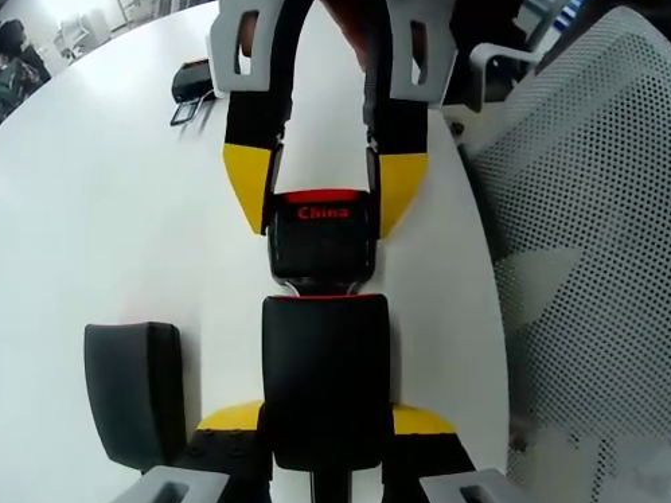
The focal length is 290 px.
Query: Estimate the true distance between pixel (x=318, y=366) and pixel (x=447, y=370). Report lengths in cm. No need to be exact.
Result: 7 cm
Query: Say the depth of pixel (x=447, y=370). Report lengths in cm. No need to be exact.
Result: 13 cm
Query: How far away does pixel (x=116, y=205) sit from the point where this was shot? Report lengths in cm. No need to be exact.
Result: 16 cm
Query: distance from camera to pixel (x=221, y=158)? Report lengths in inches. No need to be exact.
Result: 7 in
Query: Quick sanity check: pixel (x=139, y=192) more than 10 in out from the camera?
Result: no
